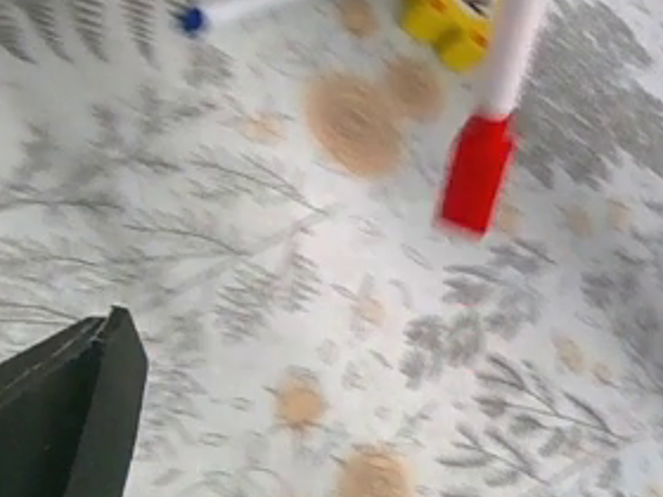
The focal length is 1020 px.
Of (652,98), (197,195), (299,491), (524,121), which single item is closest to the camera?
(299,491)

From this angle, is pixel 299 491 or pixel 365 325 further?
pixel 365 325

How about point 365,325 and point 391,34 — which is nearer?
point 365,325

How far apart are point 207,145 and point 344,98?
2.75 inches

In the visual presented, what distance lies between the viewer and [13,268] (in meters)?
0.30

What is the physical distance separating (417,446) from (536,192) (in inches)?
5.65

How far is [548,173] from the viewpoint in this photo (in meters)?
0.46

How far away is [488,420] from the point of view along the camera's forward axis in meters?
0.38

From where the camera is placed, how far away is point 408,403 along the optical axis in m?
0.36

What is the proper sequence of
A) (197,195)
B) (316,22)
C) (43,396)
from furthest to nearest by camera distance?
(316,22) > (197,195) > (43,396)

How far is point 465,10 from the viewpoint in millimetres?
439

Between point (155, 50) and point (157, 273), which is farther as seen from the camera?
point (155, 50)

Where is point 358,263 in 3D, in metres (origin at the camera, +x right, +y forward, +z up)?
(0.011, 0.374, -0.005)

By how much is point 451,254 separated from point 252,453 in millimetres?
123

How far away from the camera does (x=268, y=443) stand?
32.6 cm

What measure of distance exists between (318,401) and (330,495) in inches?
1.22

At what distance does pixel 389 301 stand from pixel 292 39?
11.1cm

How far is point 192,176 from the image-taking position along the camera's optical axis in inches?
13.74

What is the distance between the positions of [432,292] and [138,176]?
11.9 cm

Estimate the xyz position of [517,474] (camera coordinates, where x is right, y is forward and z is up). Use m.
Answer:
(0.070, 0.377, -0.084)

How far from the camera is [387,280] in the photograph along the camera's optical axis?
1.244ft

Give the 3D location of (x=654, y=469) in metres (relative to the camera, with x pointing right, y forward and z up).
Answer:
(0.136, 0.417, -0.093)

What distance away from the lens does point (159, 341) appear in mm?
319
